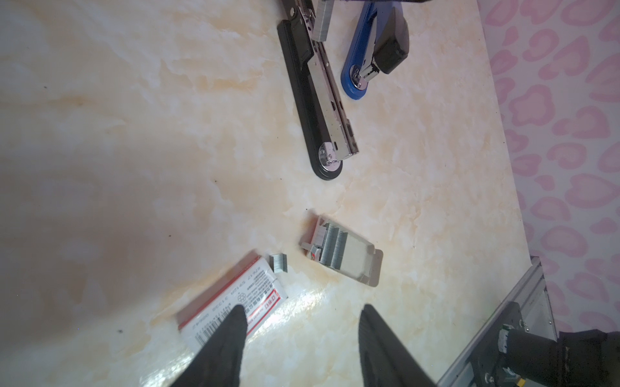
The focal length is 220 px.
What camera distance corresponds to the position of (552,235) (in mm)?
533

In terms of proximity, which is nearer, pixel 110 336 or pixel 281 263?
pixel 110 336

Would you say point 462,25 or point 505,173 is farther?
point 505,173

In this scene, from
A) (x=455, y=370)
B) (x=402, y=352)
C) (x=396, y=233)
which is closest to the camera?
(x=402, y=352)

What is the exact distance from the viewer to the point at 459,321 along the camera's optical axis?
32.6 cm

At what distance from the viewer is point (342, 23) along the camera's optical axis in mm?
268

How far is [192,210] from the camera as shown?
15.8cm

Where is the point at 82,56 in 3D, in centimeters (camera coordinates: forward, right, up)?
(13.7, -13.9, 8.1)

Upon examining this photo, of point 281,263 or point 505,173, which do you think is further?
point 505,173

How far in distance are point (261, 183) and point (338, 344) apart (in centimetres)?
16.3

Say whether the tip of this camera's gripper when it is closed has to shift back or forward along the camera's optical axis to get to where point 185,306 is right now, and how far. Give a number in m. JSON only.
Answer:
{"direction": "forward", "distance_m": 0.055}

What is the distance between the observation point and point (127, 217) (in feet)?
0.455

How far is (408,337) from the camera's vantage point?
26.3 cm

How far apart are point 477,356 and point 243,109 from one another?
0.453 metres

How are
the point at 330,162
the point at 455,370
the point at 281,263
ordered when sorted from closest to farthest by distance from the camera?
the point at 281,263, the point at 330,162, the point at 455,370

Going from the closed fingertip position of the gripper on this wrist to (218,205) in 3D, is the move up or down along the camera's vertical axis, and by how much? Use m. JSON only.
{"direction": "up", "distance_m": 0.041}

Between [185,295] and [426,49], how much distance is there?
0.474 metres

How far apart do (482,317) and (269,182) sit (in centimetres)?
42.6

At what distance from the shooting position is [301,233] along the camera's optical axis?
0.203m

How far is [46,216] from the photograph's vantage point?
4.75 inches

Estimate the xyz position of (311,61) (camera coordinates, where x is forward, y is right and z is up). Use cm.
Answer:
(20.5, 0.8, 11.6)

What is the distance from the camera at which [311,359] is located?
193 mm

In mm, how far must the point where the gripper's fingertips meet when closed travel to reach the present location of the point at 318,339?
130

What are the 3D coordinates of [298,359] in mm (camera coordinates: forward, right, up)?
(187, -3, -134)

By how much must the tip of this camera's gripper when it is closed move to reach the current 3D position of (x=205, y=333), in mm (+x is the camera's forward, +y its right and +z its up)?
(48, -63, -36)

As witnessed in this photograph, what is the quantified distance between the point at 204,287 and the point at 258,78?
6.72 inches

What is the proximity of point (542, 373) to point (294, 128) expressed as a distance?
0.472 meters
